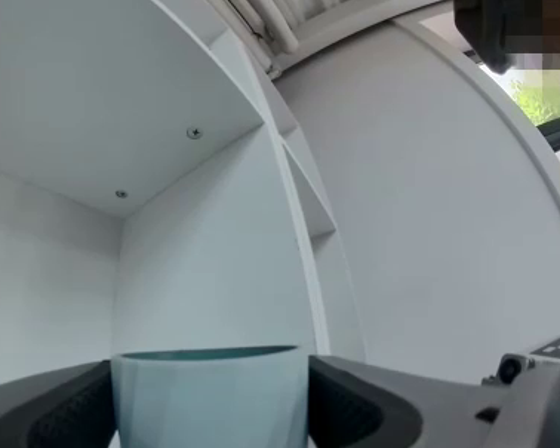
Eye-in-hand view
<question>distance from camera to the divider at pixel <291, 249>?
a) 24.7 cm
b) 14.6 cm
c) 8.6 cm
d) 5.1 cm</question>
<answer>b</answer>
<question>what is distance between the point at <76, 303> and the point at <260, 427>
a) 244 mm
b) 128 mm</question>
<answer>a</answer>
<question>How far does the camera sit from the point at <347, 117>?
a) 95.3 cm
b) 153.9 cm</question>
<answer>a</answer>
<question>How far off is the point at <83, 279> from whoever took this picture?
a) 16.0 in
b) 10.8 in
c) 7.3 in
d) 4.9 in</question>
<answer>c</answer>
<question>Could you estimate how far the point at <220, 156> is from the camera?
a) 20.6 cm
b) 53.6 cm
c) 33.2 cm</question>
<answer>a</answer>
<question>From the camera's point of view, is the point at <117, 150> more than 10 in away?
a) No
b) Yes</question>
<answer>a</answer>
